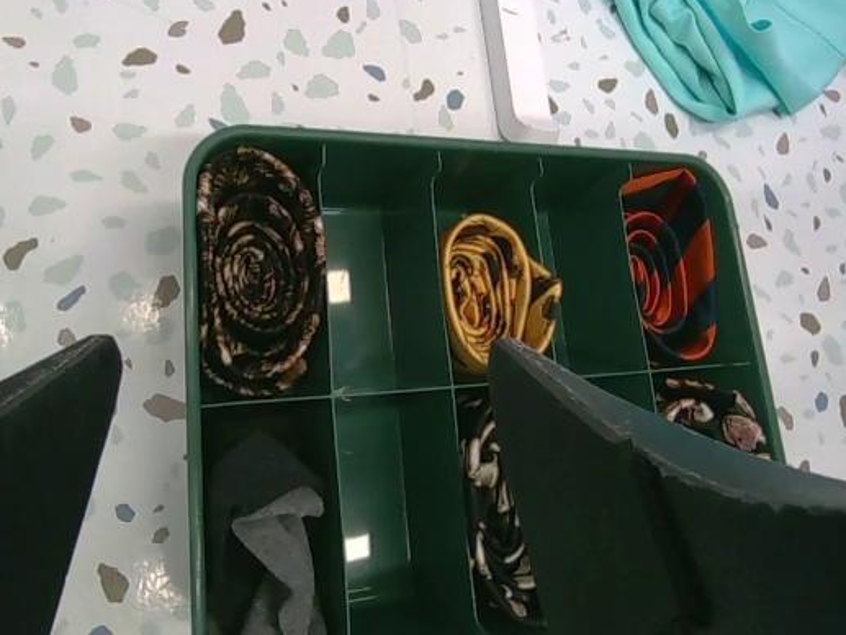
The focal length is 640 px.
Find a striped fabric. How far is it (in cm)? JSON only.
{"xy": [663, 205], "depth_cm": 37.9}
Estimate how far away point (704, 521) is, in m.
0.06
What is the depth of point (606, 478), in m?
0.09
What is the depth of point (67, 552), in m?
0.12
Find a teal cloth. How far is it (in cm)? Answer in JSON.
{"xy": [769, 36], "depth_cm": 44.6}
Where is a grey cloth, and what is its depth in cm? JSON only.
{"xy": [285, 609], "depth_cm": 25.4}
